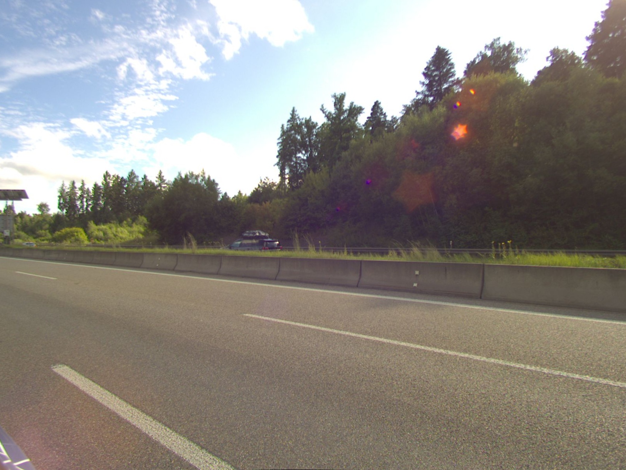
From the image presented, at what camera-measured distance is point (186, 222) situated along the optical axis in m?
58.9

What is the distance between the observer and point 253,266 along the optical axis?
1500 cm

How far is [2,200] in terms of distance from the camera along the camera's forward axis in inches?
1709

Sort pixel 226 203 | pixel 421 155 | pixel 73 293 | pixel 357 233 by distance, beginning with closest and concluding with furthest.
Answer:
1. pixel 73 293
2. pixel 421 155
3. pixel 357 233
4. pixel 226 203

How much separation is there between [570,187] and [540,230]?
12.2ft

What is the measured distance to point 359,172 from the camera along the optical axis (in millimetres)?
37381

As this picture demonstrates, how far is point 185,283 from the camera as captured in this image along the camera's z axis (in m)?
13.5

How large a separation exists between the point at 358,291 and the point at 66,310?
708 cm

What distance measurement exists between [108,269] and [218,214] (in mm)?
35759

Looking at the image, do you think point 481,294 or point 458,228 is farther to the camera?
point 458,228

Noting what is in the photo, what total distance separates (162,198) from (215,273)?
1828 inches

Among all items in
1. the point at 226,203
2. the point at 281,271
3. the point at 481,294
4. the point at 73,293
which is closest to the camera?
the point at 481,294

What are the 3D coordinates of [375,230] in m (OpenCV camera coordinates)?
(6.35, -0.48, 40.20)

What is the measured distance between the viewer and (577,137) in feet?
87.2

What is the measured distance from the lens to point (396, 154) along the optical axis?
126ft

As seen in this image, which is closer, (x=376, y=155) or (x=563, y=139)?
(x=563, y=139)

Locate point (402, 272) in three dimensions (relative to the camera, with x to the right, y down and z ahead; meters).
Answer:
(2.46, 1.00, 10.93)

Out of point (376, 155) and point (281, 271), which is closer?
point (281, 271)

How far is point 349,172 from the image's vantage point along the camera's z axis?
44.0 metres

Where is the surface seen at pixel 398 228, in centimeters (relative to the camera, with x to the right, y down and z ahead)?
(759, -58, 3496)

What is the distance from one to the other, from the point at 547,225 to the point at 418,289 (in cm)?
2346

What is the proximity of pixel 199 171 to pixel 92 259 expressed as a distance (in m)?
36.4

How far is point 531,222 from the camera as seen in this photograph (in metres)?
29.8
